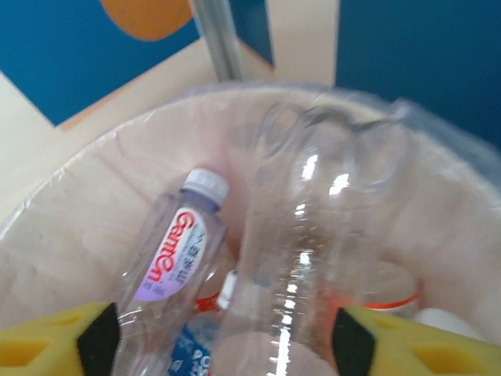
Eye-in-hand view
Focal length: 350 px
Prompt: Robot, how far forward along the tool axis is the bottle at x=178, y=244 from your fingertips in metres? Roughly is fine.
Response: 0.09 meters.

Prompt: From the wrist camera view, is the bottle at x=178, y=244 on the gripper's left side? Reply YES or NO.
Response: YES.

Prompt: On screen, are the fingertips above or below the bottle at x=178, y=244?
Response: Below.

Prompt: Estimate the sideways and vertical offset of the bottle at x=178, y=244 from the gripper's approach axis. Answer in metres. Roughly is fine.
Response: Left by 0.02 meters / down by 0.04 meters.

